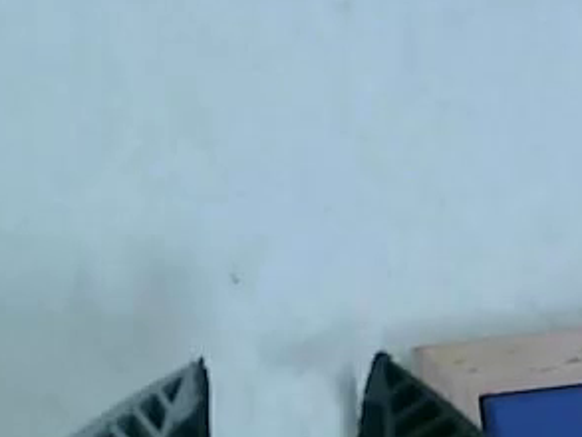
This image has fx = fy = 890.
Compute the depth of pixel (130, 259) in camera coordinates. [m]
About 0.18m.
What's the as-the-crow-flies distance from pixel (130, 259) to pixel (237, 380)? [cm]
About 3cm.
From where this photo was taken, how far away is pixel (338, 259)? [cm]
About 18cm.
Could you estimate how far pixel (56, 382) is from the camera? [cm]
About 17cm.
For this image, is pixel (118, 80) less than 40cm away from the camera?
Yes.
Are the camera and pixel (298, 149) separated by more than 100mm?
Yes.
